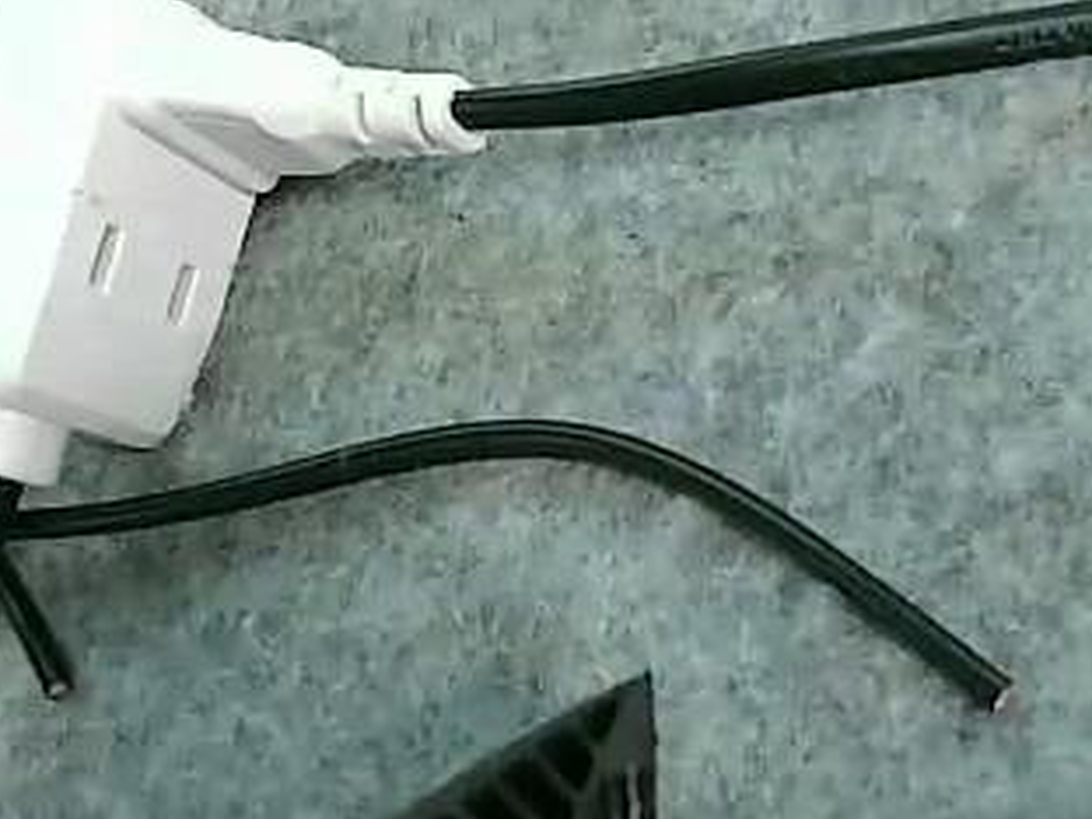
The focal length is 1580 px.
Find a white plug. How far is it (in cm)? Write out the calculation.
Location: (124, 127)
Edge pixels: (118, 442), (248, 35)
Span in pixels = sqrt((248 - 118)^2 + (442 - 35)^2) = 427 px
Real span ≈ 4.8 cm
Distance = focal length * real span / span in pixels = 1580 * 4.8 / 427 = 17.8 cm
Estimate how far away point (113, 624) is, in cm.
18.6
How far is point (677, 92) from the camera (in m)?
0.174
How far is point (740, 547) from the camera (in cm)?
16.1
